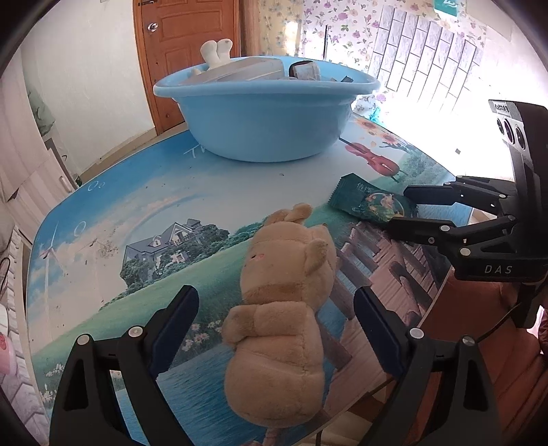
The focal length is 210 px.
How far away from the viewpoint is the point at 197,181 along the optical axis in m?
0.195

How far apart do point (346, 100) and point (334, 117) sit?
0.067 feet

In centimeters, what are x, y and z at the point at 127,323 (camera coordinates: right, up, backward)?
(-10.2, -6.4, -10.9)

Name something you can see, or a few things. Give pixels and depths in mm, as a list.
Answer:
- tan plush toy (284, 301): 84 mm
- packet (369, 202): 169 mm

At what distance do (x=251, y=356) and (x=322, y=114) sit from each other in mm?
173

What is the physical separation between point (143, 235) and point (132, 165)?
13.5 cm

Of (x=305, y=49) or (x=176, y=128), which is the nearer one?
(x=305, y=49)

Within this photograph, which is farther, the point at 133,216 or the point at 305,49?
the point at 305,49

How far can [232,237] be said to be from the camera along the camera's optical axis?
155 mm

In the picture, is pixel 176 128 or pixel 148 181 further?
pixel 176 128

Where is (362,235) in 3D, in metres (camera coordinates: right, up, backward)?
(0.069, -0.005, -0.157)

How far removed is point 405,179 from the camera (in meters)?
0.207

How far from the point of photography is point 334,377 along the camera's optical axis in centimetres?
9.5

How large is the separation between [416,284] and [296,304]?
0.358ft

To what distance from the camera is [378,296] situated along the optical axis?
0.125 metres

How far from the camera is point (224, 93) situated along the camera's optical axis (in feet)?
0.372

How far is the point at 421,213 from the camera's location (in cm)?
17.5

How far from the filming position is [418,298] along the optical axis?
12.2 centimetres
